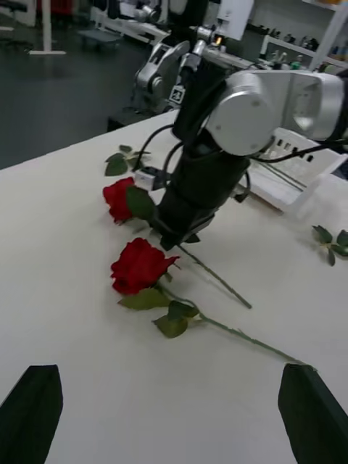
| grip width for the red rose at pixel (139, 264) | 7.8 cm |
| the red rose at pixel (139, 264) camera distance | 36.7 cm |
| dist the big green leaf at pixel (146, 299) to the red rose at pixel (139, 264) | 4.7 cm |
| camera-to-big green leaf at pixel (146, 299) distance | 37.4 cm |
| real length of the big green leaf at pixel (146, 299) | 6.2 cm |
